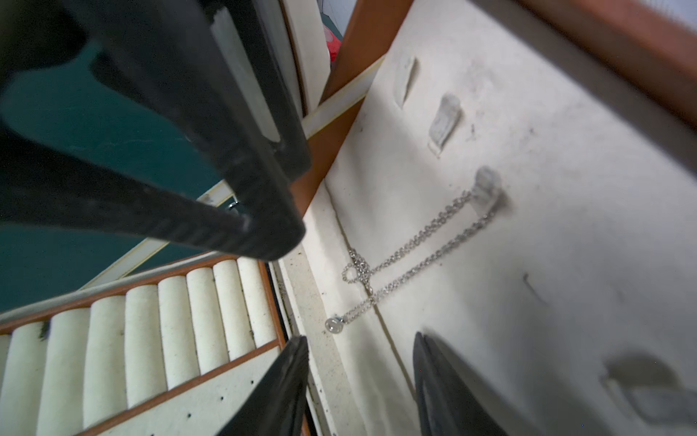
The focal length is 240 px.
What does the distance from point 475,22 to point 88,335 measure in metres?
0.221

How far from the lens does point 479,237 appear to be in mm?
78

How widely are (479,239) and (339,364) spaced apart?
0.121 meters

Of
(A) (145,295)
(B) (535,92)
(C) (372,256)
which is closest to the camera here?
(B) (535,92)

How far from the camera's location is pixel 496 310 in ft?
0.250

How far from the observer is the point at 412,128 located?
0.095 metres

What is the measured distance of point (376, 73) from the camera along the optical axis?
0.108 m

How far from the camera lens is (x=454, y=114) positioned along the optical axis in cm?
7.9

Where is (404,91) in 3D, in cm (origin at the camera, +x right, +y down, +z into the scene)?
(1.9, -4.4, 9.5)

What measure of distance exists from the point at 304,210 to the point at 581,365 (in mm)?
148

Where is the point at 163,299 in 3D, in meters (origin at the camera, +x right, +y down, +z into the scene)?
(-0.117, 0.050, 0.149)

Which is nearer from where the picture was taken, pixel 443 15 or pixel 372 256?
pixel 443 15

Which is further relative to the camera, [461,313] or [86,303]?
[86,303]

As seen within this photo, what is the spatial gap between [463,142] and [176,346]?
0.578ft

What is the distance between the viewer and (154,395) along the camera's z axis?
0.126 m

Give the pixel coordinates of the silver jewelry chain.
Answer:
(415, 245)

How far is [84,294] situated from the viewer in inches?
5.42

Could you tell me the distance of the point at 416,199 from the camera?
97 mm
